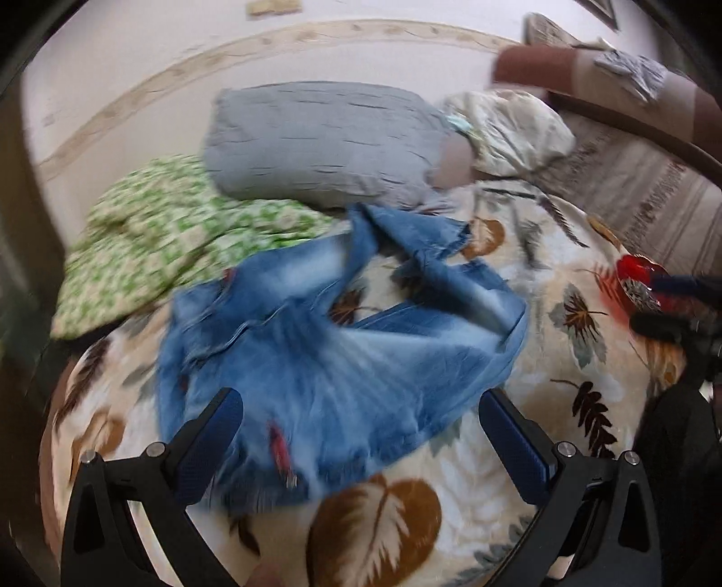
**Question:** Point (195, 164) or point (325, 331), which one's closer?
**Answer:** point (325, 331)

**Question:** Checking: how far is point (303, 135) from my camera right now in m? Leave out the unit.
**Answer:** 0.518

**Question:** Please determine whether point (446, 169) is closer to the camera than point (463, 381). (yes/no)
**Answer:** no

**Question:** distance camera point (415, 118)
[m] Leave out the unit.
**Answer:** 0.535

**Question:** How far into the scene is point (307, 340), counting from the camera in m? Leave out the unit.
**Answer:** 0.313

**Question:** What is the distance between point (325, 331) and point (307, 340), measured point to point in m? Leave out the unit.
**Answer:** 0.028

